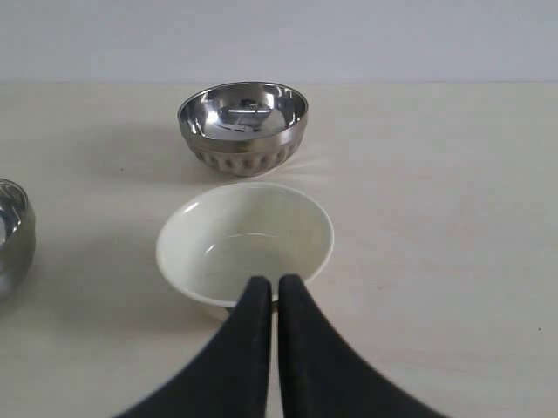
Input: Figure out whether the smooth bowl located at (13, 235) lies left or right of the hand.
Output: left
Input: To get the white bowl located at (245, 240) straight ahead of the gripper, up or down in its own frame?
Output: down
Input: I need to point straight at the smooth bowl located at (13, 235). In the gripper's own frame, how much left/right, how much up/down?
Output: left by 0.188 m and down by 0.068 m
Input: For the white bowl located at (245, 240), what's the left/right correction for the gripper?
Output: left by 0.025 m
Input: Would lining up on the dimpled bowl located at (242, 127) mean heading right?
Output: no
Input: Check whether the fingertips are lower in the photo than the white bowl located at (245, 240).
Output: yes
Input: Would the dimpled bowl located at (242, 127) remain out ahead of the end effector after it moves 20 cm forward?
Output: yes
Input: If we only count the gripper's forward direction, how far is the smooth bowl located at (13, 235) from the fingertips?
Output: 0.184 m
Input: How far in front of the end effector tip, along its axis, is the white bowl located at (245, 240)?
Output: 0.238 m
